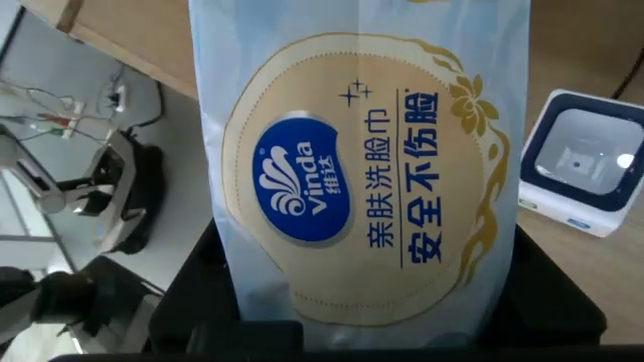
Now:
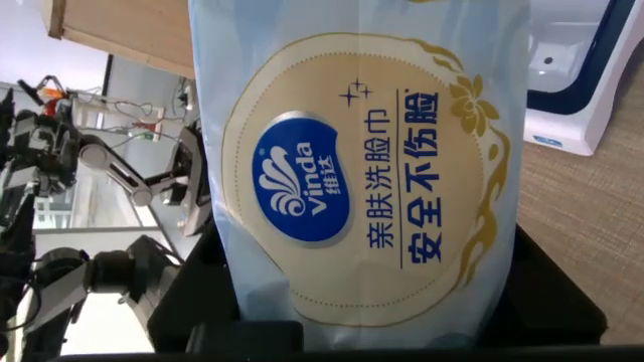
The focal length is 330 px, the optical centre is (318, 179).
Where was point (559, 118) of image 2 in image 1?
[604, 213]
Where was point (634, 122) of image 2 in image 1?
[633, 218]
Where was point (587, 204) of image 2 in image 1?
[600, 272]
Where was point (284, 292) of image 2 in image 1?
moved
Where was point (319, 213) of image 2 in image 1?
moved
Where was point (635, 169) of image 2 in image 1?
[634, 251]
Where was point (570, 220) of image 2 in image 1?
[587, 283]
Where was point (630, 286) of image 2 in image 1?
[631, 334]
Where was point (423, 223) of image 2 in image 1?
moved
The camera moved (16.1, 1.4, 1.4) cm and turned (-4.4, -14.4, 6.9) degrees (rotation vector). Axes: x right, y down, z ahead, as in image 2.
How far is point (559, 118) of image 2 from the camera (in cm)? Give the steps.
Match in image 1: (604, 213)
Lens distortion: small
Without the rotation = (604, 213) rotated by (4.4, 14.4, -6.9) degrees = (795, 142)
Shift in x = 795 - 559 = 236 px
Pixels from centre = 795 - 318 = 477 px
Depth = (focal length * move right - pixels from centre * move ahead) / shift = (330 * 16.1 - 477 * 1.4) / 236 = (5313 - 667.8) / 236 = 4645.2 / 236 = 19.7 cm
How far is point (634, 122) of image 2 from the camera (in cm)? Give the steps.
Match in image 1: (633, 218)
Lens distortion: small
Without the rotation = (633, 218) rotated by (4.4, 14.4, -6.9) degrees = (848, 144)
Shift in x = 848 - 634 = 214 px
Pixels from centre = 848 - 318 = 530 px
Depth = (focal length * move right - pixels from centre * move ahead) / shift = (330 * 16.1 - 530 * 1.4) / 214 = (5313 - 742) / 214 = 4571 / 214 = 21.4 cm
